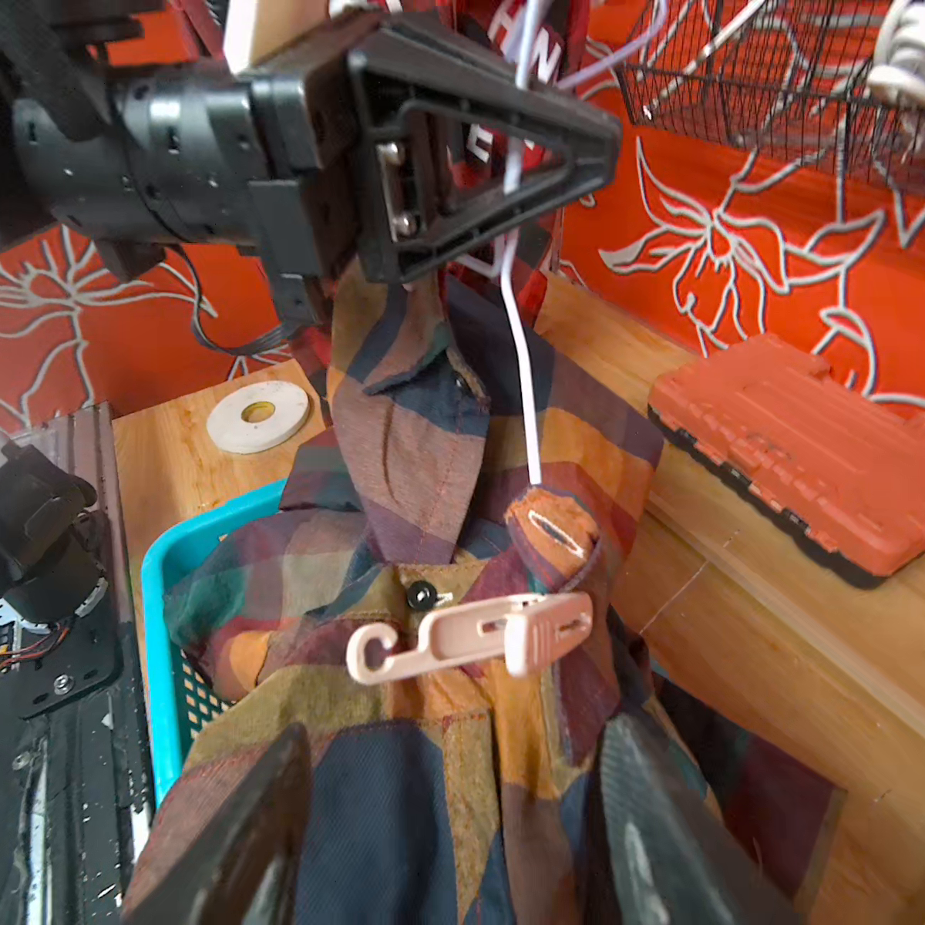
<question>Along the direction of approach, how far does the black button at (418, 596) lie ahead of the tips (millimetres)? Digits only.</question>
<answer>107</answer>
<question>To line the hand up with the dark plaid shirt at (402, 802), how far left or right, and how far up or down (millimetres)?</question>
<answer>left 18, then down 65</answer>
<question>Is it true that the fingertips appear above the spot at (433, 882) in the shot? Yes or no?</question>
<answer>yes</answer>
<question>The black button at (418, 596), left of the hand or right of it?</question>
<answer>left</answer>
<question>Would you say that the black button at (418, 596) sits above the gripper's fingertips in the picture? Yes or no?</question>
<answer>yes</answer>
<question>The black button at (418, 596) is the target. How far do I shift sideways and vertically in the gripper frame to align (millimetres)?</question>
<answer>left 20, then down 61</answer>
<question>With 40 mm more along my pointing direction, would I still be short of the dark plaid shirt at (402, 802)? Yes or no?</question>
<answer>no</answer>
